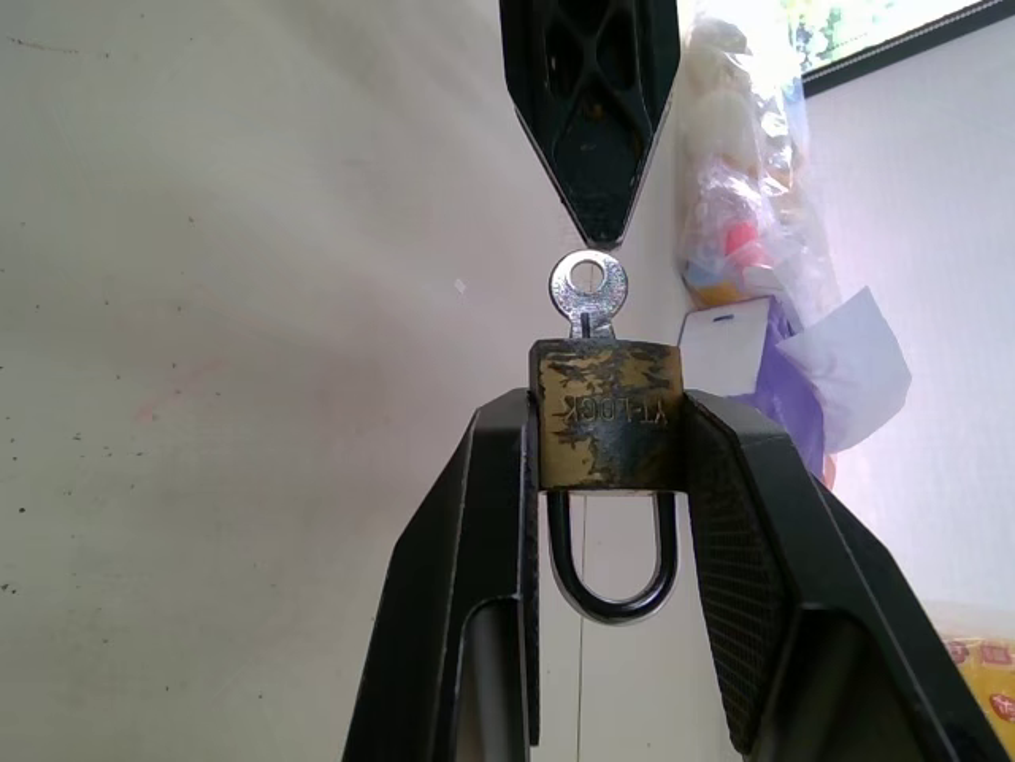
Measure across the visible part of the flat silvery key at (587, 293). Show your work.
Real span: about 1.4 cm
Endpoints: (549, 293), (627, 293)
Span in pixels = 627 - 549 = 78 px
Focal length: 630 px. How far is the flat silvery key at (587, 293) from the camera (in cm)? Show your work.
Depth = focal length * real span / span in pixels = 630 * 1.4 / 78 = 11.3 cm
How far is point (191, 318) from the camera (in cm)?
14.9
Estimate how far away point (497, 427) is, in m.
0.09
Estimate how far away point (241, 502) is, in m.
0.15
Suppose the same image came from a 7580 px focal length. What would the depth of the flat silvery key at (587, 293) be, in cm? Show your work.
Depth = focal length * real span / span in pixels = 7580 * 1.4 / 78 = 136.1 cm
